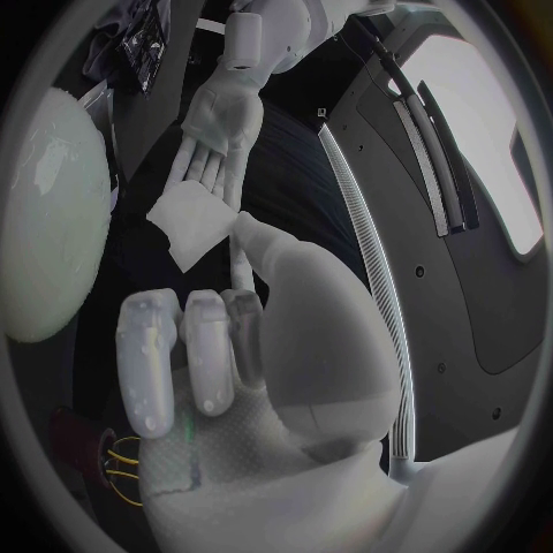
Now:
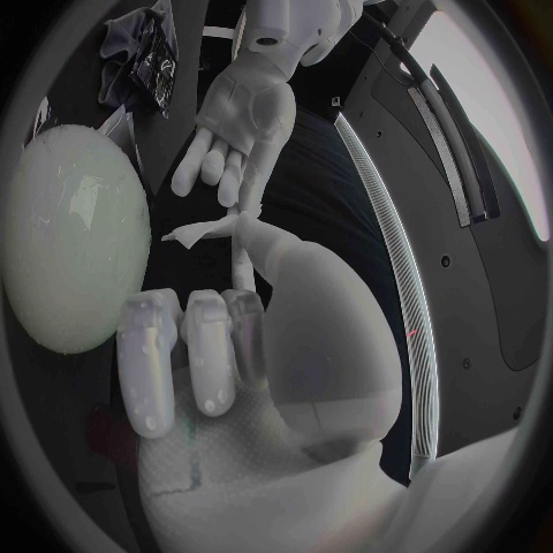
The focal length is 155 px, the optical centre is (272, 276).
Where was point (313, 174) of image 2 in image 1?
[294, 180]
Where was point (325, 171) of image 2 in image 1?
[305, 178]
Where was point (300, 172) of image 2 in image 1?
[280, 176]
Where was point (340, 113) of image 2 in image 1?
[324, 124]
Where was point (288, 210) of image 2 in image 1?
[266, 213]
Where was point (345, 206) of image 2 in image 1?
[323, 214]
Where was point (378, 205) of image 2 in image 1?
[356, 216]
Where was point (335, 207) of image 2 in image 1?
[314, 215]
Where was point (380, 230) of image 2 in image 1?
[357, 240]
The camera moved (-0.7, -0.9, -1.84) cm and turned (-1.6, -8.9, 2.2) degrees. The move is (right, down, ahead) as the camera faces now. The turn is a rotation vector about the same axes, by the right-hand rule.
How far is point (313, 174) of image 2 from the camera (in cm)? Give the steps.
In image 1: (294, 180)
Lens distortion: too large to triangulate
Depth ≈ 121.9 cm
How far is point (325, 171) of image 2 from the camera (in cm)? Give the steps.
In image 1: (305, 178)
Lens distortion: too large to triangulate
Depth ≈ 132.6 cm
